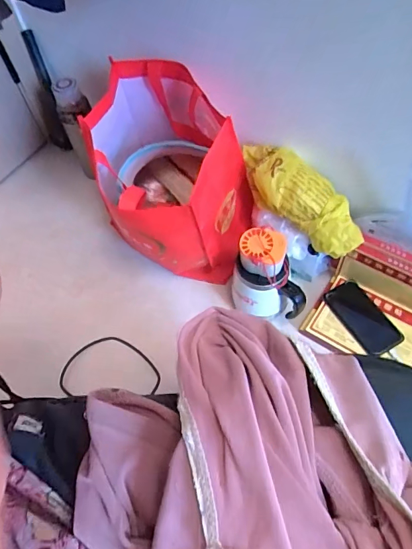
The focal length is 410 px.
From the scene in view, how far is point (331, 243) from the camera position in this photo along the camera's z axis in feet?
2.01

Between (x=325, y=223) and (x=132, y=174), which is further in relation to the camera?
(x=132, y=174)

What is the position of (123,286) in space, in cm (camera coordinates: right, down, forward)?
(-17.4, 2.6, 86.0)

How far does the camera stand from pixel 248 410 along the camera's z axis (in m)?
0.22

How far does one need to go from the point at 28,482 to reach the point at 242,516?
0.466 ft

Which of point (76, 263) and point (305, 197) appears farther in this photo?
point (76, 263)

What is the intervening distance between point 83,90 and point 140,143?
180 millimetres

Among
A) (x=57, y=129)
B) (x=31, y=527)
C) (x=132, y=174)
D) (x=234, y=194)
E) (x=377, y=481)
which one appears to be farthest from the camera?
(x=57, y=129)

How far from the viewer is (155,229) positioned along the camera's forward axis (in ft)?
2.05

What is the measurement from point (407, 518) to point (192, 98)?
0.67 metres

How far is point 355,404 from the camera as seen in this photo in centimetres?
22.8

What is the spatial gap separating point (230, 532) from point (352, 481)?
0.216 ft

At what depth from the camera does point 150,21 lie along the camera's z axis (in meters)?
0.63

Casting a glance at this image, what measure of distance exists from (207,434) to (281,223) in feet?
1.57

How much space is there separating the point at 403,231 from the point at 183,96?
43.2 centimetres

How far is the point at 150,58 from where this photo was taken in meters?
0.70

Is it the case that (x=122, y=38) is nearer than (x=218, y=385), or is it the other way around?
(x=218, y=385)

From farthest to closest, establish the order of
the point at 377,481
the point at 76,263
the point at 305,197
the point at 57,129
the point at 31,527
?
the point at 57,129, the point at 76,263, the point at 305,197, the point at 31,527, the point at 377,481

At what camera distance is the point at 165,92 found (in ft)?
2.41

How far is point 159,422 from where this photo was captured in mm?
264

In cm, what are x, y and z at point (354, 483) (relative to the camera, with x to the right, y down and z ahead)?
(7.5, 10.6, 20.6)

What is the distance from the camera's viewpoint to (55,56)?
78.8cm

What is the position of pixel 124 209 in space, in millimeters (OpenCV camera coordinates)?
(-115, -93, 577)
